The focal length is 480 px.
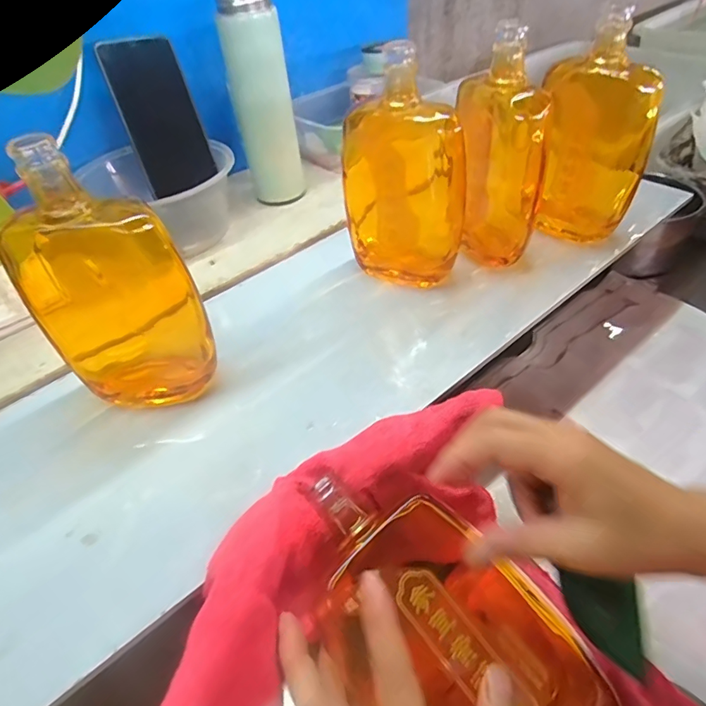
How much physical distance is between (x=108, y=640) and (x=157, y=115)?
1.543ft

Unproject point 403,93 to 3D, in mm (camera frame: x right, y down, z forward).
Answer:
(39, -201, 371)

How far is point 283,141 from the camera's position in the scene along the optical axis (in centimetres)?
56.0

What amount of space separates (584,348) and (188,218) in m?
0.473

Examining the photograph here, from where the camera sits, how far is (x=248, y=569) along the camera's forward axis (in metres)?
0.255

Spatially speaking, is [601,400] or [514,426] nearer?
[514,426]

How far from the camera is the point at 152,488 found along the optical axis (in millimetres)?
402

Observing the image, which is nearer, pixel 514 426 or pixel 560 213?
pixel 514 426

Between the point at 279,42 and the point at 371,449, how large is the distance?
1.408 feet

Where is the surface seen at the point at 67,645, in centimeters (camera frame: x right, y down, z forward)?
(-18.7, 19.2, 31.4)

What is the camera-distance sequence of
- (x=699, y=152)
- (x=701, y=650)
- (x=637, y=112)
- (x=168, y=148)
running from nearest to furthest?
(x=701, y=650) → (x=637, y=112) → (x=168, y=148) → (x=699, y=152)

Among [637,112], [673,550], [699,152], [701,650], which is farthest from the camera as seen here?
[699,152]

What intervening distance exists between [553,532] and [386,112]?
1.029 ft

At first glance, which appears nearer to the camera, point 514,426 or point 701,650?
point 514,426

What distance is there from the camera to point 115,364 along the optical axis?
377 millimetres

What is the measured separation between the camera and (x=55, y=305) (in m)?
0.353

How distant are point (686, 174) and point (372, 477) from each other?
2.129 feet

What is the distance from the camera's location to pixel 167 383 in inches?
15.43

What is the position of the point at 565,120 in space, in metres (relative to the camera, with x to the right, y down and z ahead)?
(0.195, -0.213, 0.441)

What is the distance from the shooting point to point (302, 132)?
25.95 inches

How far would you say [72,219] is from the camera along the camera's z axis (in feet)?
0.945

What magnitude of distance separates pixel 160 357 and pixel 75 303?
7.2 cm

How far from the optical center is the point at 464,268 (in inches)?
19.10
